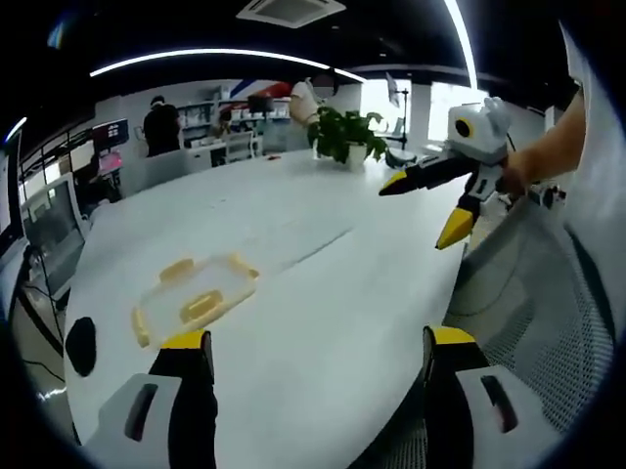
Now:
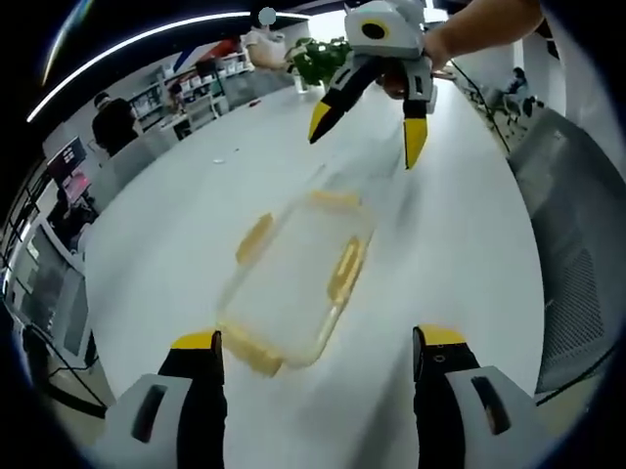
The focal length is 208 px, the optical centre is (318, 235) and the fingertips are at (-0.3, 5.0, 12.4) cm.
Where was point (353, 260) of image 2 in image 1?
[210, 305]
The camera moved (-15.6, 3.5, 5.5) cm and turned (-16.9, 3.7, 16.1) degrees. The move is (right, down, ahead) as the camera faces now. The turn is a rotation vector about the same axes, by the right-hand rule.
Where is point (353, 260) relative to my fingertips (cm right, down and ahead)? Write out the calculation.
Match in image 1: (210, 305)
Lens distortion: too large to triangulate
Estimated depth ≈ 16.9 cm
Right of the camera = (x - centre x) × depth / focal length = (353 - 318) × 16.9 / 208 = 2.8 cm
Down from the camera = (y - centre y) × depth / focal length = (260 - 235) × 16.9 / 208 = 2.0 cm
Offset = (right, down, depth) - fingertips = (2.8, 2.0, 16.9) - (-0.3, 5.0, 12.4) = (3.1, -3.0, 4.5) cm
Would closing now pinch that exact spot? no
